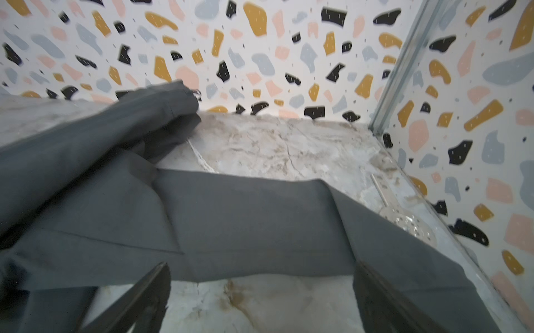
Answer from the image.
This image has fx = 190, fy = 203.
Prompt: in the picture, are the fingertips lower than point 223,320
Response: No.

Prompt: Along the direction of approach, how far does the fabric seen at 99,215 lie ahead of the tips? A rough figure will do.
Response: 0.09 meters along the approach axis.

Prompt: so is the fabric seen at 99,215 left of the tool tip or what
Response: Yes

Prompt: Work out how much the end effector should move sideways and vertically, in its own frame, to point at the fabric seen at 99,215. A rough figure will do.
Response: It's 0.17 meters to the left and 0.05 meters down in the gripper's frame.

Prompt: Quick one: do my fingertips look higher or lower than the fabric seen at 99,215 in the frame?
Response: In the frame, the fingertips appear lower than the fabric seen at 99,215.

